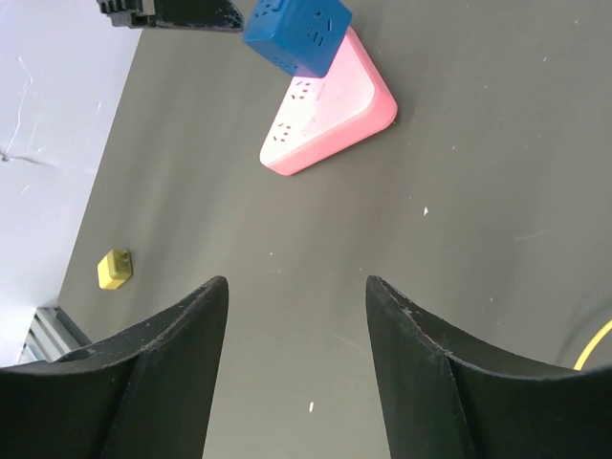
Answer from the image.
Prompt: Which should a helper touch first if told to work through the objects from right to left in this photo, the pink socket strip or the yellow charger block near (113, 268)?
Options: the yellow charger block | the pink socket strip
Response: the pink socket strip

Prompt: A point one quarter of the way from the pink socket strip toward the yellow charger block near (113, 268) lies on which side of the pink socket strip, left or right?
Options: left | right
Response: left

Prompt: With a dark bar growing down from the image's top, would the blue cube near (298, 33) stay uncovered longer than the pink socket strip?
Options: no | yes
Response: no

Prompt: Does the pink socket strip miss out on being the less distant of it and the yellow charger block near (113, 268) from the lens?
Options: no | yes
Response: no

